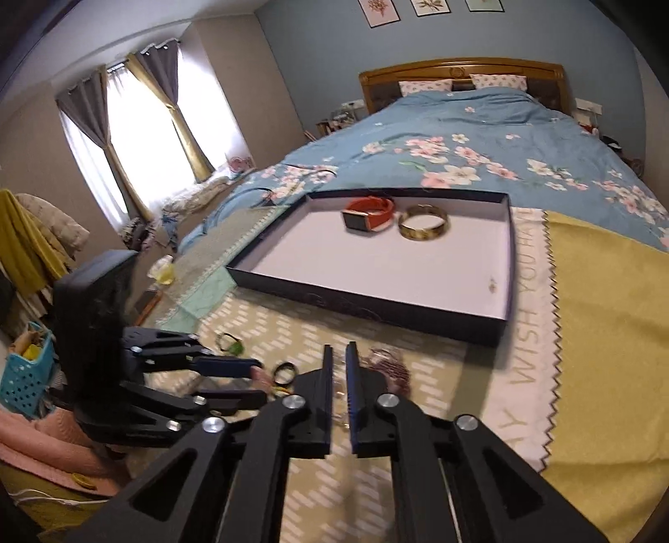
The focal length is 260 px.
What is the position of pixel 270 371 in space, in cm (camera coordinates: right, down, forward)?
(-5.5, 6.9, 20.3)

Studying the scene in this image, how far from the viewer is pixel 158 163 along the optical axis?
180.2 centimetres

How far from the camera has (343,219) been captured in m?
0.347

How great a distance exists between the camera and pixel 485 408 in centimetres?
12.8

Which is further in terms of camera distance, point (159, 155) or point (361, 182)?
point (159, 155)

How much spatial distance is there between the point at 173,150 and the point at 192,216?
32.33 inches

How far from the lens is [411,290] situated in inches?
8.65

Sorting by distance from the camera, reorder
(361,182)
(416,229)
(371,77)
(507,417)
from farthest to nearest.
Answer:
(371,77)
(361,182)
(416,229)
(507,417)

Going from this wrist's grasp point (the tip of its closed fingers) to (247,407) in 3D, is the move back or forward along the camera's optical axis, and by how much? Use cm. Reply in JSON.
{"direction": "forward", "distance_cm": 3.1}

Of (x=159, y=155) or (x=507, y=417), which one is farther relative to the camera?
(x=159, y=155)

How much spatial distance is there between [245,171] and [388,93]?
158.6cm

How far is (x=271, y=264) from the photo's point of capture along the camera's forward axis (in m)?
0.324

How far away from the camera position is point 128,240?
152.1 centimetres

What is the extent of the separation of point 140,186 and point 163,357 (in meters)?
2.490

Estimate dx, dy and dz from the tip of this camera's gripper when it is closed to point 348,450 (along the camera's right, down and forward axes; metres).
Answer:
(0.007, 0.065, 0.010)

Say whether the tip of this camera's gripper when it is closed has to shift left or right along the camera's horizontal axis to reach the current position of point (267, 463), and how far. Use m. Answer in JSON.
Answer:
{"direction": "left", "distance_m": 0.019}

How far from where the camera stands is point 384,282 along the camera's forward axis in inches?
9.36

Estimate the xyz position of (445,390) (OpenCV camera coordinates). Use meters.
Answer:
(0.072, 0.066, 0.148)

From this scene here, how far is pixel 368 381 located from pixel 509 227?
0.218 m

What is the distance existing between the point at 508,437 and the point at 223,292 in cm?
33.4

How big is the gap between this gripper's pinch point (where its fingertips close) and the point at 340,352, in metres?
0.070

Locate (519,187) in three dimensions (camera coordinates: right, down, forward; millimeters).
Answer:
(396, -219, 417)

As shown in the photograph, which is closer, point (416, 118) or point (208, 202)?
point (416, 118)

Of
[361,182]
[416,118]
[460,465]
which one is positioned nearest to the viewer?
[460,465]

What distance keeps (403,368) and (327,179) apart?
32.20 inches

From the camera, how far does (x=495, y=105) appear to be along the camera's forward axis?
1074 millimetres

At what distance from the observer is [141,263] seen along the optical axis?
5.269 feet
